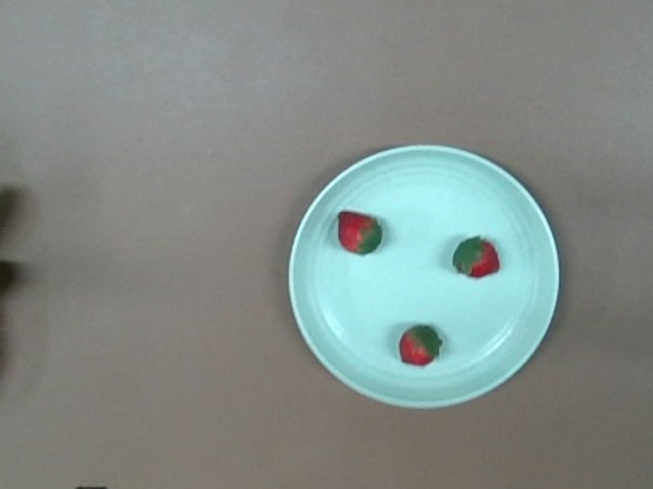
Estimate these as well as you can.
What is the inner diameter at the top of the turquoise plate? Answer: 191 millimetres
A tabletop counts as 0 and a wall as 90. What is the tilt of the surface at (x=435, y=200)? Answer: 4°
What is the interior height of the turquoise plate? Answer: 22 millimetres
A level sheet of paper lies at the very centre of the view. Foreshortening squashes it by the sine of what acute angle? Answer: 77°
